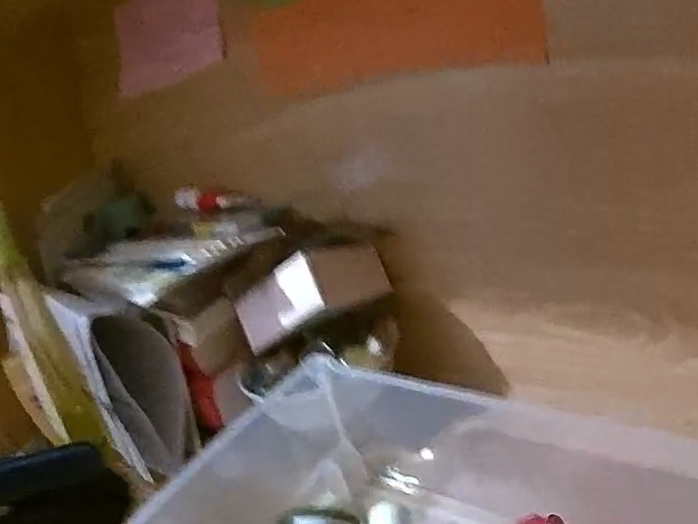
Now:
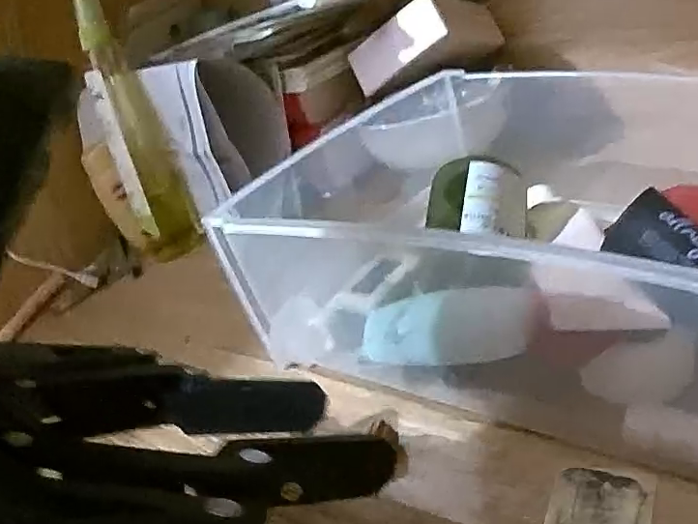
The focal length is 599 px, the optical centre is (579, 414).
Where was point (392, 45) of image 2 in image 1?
[273, 307]
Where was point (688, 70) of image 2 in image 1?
[572, 331]
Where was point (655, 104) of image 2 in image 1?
[512, 430]
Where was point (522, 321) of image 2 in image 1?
out of view
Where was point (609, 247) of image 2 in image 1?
out of view
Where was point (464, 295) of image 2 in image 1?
out of view
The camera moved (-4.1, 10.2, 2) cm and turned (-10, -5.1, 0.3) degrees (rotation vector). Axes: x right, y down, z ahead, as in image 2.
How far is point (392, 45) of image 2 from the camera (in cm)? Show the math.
Match in image 1: (273, 307)
Lens distortion: too large to triangulate
Depth: about 29.7 cm
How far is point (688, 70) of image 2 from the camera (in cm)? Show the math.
Match in image 1: (572, 331)
Lens distortion: too large to triangulate
Depth: about 32.2 cm
